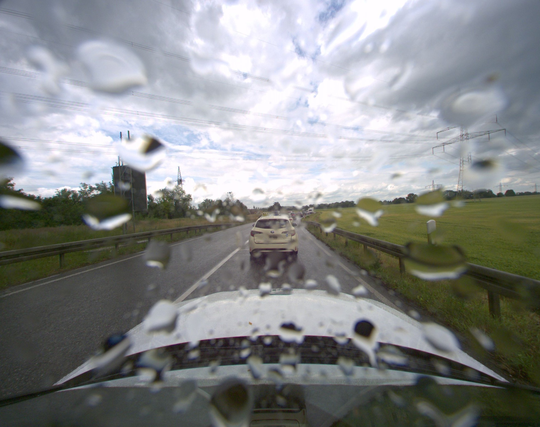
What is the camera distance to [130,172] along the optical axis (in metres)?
10.9

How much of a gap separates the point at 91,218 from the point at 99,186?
48.9 feet

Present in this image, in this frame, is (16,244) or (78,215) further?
(78,215)

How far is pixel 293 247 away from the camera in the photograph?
6.55 m

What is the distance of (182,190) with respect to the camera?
7672 centimetres

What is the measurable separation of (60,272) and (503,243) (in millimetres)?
20801

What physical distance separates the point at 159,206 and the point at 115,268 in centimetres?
2569

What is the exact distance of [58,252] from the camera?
19.3 feet

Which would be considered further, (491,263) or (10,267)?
(491,263)

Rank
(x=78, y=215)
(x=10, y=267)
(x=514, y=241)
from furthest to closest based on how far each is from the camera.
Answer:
(x=78, y=215) > (x=514, y=241) > (x=10, y=267)

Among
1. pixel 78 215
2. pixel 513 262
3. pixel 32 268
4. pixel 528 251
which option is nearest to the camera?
pixel 32 268

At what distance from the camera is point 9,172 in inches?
475

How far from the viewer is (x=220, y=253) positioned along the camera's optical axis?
791 centimetres

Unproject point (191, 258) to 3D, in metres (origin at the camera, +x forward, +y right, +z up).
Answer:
(7.16, -2.91, -1.61)

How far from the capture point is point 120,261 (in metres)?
6.82

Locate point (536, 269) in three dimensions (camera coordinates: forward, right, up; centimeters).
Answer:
(719, 934, -202)

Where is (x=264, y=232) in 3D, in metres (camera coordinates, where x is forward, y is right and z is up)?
(6.51, -0.32, -0.65)

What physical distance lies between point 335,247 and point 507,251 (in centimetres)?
982

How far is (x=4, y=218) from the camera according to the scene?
2854 centimetres

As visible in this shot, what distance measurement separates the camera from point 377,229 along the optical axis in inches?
878

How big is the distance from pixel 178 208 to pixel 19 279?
246ft

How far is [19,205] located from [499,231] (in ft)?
109
